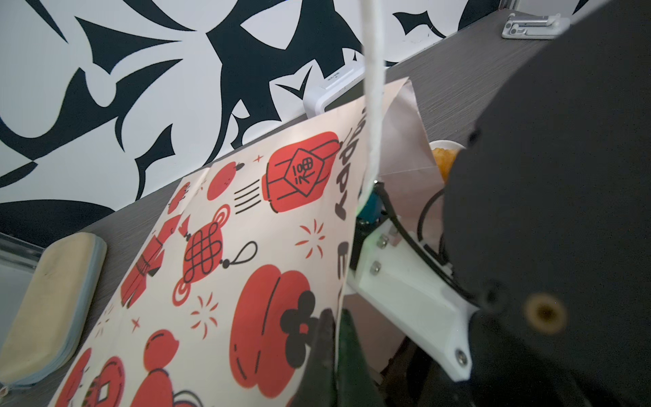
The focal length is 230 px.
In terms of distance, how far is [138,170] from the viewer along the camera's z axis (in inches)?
17.34

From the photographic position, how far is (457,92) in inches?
16.92

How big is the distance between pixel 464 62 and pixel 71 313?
75.5 cm

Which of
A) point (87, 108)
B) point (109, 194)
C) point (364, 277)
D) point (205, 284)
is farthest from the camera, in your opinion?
point (109, 194)

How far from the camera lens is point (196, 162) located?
48.1cm

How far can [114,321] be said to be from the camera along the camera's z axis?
20.2 centimetres

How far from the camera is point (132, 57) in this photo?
1.124 feet

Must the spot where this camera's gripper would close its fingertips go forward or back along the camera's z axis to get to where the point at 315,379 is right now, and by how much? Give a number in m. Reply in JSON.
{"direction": "back", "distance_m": 0.033}

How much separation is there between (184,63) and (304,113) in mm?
235

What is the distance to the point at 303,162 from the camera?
16.6cm

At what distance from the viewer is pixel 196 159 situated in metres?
0.478

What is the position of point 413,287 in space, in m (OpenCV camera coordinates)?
(0.036, 0.040, 0.104)

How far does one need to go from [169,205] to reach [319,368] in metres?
0.262

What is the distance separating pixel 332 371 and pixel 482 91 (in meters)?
0.498

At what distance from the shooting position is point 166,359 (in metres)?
0.135

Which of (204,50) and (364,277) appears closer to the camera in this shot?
(364,277)

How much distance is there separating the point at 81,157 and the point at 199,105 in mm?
207

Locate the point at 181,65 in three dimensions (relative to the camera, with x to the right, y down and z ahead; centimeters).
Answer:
(-25.1, -19.8, 37.5)

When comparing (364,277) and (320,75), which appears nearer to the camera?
(364,277)

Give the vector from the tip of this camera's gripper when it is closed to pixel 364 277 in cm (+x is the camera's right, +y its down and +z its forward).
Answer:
(1.7, -1.1, 2.3)

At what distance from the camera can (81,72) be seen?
1.074ft

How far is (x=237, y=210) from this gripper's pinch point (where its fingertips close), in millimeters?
120

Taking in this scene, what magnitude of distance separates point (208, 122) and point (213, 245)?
359 mm

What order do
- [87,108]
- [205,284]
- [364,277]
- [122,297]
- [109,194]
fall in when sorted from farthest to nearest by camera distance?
[109,194] > [87,108] > [122,297] > [205,284] > [364,277]

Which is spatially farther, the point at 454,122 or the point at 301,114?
the point at 301,114

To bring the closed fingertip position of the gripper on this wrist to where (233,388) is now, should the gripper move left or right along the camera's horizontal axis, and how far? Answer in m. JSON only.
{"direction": "left", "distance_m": 0.045}

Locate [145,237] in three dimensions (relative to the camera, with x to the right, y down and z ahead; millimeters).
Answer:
(-316, 68, 381)
